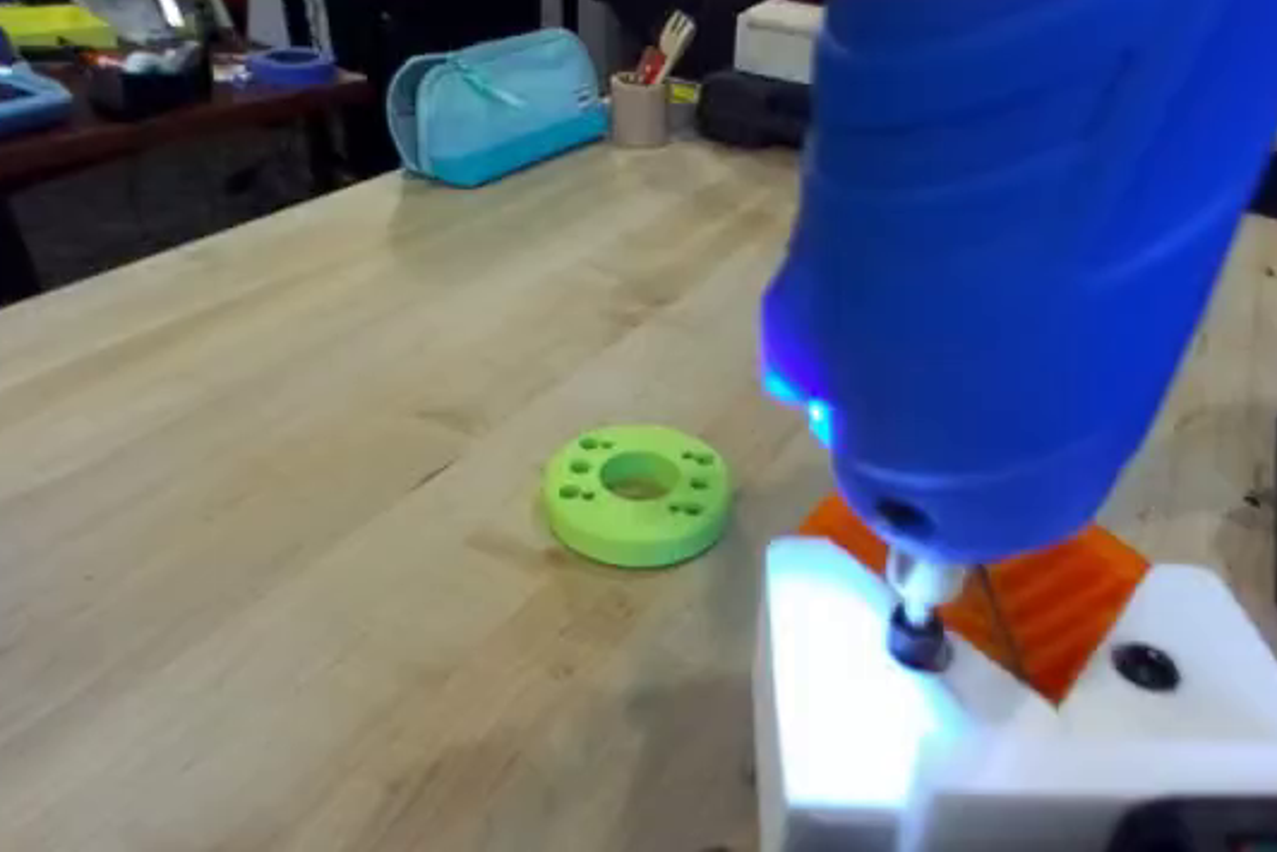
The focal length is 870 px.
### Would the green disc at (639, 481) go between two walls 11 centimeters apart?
Yes.

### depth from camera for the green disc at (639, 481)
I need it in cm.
About 44.3 centimeters from the camera.

